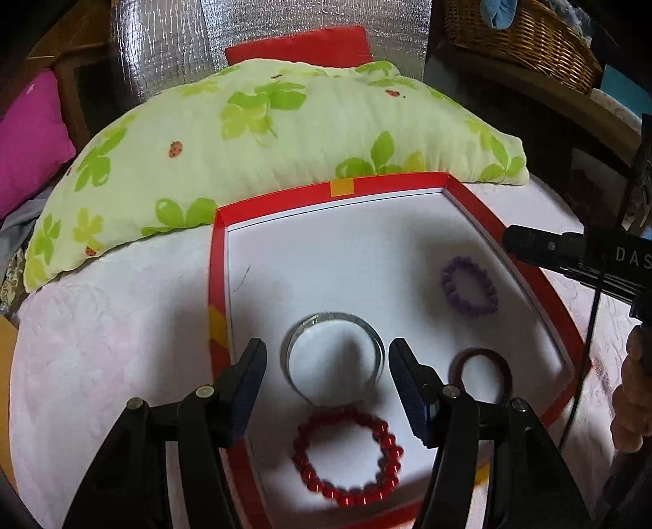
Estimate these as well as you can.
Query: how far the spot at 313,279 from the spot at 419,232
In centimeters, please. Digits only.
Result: 11.2
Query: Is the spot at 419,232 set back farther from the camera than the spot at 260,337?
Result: yep
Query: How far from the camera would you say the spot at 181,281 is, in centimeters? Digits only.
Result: 20.1
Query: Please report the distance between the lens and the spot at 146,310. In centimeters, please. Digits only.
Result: 18.1
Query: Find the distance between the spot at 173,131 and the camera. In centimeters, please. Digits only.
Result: 19.9
